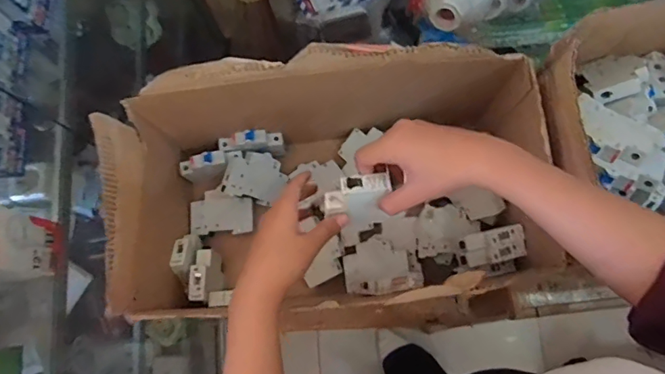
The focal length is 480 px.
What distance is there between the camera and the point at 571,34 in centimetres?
46.7

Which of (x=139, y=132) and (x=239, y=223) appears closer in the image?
(x=139, y=132)

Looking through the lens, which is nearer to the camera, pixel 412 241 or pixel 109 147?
pixel 109 147

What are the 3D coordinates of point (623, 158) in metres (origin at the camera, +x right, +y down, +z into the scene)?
(0.282, -0.027, 0.459)

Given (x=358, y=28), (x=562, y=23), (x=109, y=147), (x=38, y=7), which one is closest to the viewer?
(x=109, y=147)

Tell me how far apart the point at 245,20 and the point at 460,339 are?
99.4cm

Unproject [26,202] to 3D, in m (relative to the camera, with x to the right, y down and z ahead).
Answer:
(-0.455, 0.023, 0.724)

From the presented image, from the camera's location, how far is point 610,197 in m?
0.364

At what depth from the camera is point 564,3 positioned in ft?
3.933

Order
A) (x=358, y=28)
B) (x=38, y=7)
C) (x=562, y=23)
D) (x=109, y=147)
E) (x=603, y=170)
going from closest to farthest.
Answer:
(x=603, y=170), (x=109, y=147), (x=38, y=7), (x=358, y=28), (x=562, y=23)

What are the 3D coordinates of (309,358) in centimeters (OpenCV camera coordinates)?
(-6.4, 47.9, 133.6)

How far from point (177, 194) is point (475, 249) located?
1.288 ft

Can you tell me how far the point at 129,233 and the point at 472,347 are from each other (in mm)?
1101

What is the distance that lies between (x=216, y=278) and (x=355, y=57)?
334 mm

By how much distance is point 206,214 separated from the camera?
66.7cm

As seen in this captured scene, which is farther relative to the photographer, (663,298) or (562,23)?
(562,23)

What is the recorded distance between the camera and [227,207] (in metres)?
0.670

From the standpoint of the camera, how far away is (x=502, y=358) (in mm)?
1326

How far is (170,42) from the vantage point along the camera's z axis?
111.6 cm

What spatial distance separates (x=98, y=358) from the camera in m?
0.913

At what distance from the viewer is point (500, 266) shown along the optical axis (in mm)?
575

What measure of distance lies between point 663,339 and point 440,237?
293 millimetres

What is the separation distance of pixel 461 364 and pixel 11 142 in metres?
1.171
